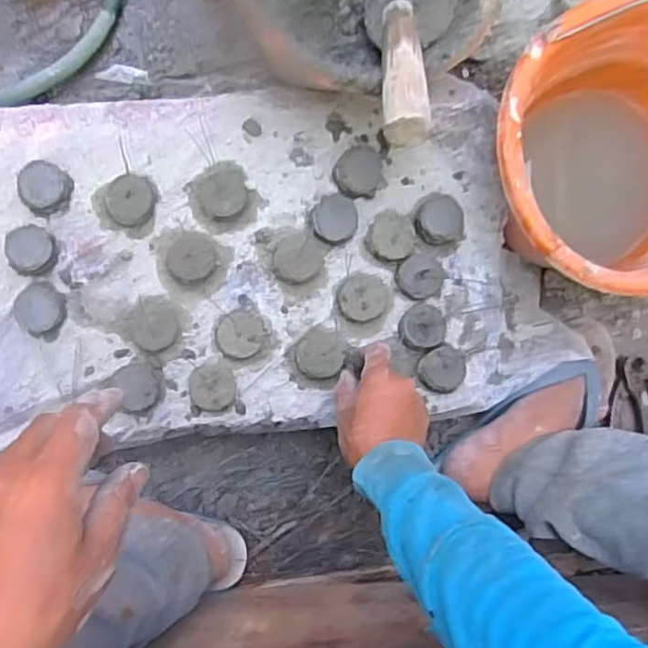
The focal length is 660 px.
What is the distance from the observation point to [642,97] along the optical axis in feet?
2.40

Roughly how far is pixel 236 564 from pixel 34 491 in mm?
422

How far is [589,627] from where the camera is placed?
1.183ft

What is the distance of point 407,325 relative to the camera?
65.1cm

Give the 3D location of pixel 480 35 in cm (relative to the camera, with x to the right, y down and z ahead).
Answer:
(12.4, -23.3, 62.1)

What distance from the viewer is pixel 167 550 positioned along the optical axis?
0.53 m

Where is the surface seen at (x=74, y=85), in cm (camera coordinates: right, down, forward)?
(-26.4, -23.9, 70.2)

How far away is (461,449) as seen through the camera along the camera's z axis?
686 mm

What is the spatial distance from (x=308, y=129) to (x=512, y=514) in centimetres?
41.8

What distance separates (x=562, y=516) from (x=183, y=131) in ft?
1.64

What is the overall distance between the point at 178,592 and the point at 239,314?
26.0 centimetres

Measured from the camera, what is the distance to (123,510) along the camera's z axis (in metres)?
0.31

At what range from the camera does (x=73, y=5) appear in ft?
2.33

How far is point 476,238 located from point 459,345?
0.11m

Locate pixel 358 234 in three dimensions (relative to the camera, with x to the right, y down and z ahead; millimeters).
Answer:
(27, -79, 666)

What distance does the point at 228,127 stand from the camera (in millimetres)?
658

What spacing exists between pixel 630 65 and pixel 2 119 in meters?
0.59

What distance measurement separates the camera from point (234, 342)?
611mm
